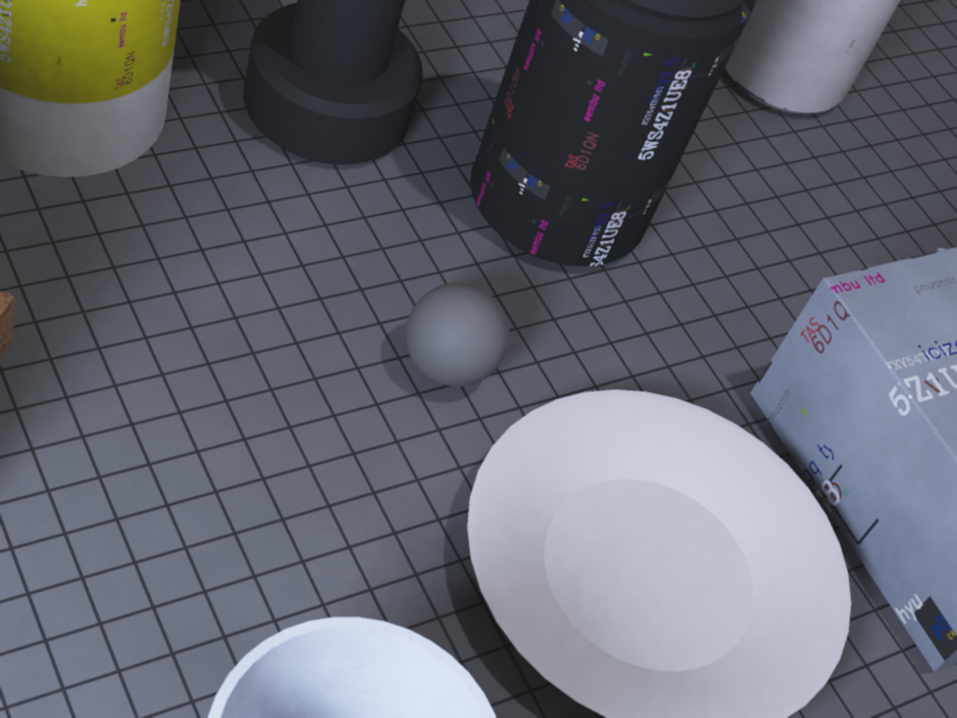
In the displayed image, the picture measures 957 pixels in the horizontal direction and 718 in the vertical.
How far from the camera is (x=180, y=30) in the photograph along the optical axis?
2.255 ft

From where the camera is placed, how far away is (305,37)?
62.9 centimetres

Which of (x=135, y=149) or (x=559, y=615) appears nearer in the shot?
(x=559, y=615)

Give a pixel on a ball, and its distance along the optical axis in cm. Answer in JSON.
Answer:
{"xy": [457, 335], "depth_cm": 56.9}

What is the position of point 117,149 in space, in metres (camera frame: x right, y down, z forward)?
(-0.145, -0.084, 0.617)

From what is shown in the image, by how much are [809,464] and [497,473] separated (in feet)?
0.44

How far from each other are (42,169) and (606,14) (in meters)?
0.23

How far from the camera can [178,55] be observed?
26.64 inches

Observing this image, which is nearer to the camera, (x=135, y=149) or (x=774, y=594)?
(x=774, y=594)

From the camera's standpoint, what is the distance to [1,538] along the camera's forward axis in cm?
51.1

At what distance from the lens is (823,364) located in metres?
0.59

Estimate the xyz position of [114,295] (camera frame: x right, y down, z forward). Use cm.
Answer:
(-13.9, -2.4, 58.6)

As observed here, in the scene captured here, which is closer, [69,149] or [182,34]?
[69,149]

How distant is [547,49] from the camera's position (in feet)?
1.90

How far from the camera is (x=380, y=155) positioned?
0.66m

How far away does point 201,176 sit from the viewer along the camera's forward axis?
635 mm

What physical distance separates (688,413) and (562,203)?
0.10 m

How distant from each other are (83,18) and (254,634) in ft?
0.75
